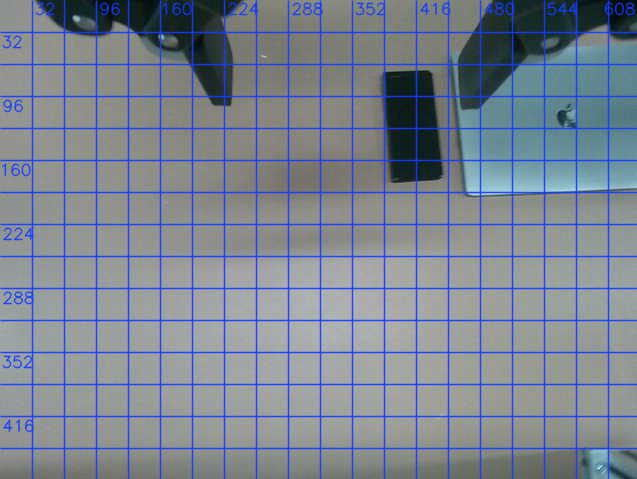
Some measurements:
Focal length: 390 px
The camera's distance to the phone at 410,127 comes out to 54 cm.
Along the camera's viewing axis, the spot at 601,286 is 52 cm out.
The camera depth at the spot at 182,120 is 54 cm.
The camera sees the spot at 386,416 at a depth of 50 cm.
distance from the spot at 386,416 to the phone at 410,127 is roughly 39 cm
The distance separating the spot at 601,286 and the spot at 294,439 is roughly 46 cm.
